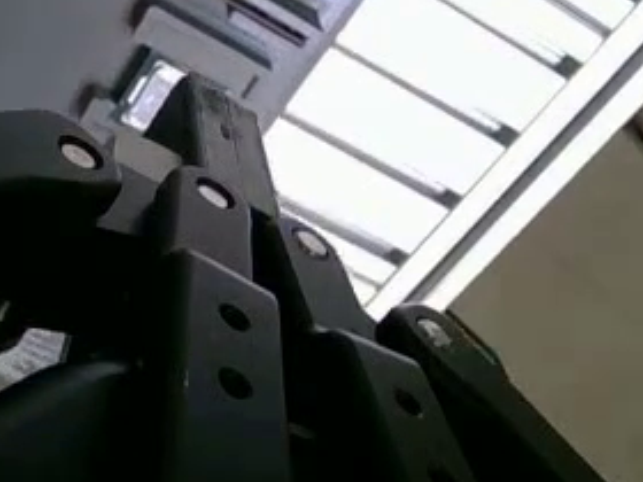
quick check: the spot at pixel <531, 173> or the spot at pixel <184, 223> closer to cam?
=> the spot at pixel <184, 223>
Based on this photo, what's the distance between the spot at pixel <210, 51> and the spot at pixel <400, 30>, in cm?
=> approximately 8.1 cm
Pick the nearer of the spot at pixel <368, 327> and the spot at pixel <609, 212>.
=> the spot at pixel <368, 327>
